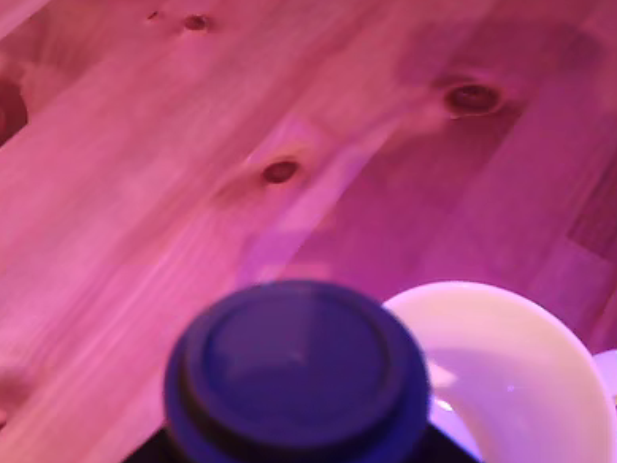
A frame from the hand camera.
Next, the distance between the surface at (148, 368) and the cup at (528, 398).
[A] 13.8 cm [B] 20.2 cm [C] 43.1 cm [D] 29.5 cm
A
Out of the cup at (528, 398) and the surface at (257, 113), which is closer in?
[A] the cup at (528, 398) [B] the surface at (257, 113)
A
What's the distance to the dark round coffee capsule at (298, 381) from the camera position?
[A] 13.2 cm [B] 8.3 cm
B
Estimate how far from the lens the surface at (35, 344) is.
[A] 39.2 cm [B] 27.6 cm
B
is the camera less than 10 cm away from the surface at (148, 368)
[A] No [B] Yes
A
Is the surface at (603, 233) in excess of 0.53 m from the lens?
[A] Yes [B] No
B
